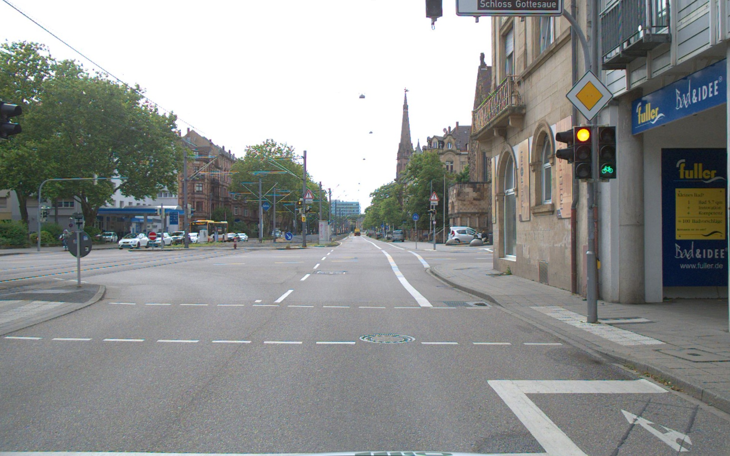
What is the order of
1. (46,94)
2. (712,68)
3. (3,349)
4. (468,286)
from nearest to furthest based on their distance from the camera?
(3,349)
(712,68)
(468,286)
(46,94)

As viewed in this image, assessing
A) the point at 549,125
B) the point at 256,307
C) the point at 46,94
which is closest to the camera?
the point at 256,307

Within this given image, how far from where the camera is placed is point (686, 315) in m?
10.3

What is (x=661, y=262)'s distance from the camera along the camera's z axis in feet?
40.2

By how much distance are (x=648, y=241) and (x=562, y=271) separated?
2.65 m

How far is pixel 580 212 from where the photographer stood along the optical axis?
13453mm

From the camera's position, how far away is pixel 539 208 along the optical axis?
16148mm

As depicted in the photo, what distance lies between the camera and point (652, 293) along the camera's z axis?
12.3 m

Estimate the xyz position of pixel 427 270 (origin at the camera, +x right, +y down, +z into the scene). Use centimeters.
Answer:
(225, 173, 2423)

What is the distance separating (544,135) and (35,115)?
65759 mm

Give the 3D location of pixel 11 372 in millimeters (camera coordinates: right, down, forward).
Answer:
(-3685, 1453, 6286)

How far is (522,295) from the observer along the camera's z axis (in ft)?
43.9

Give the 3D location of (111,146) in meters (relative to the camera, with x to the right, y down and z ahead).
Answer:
(-29.99, -8.52, 70.93)

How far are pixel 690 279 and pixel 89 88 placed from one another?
6500cm

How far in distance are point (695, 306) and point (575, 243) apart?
9.45 ft

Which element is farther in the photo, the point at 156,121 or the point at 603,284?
the point at 156,121

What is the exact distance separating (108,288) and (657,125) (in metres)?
12.7

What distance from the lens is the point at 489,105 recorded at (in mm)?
20380

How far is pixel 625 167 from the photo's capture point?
12.2 m

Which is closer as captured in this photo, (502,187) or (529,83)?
(529,83)

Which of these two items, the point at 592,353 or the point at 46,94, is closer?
the point at 592,353

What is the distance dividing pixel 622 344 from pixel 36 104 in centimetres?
7256

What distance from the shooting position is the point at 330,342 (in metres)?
8.08
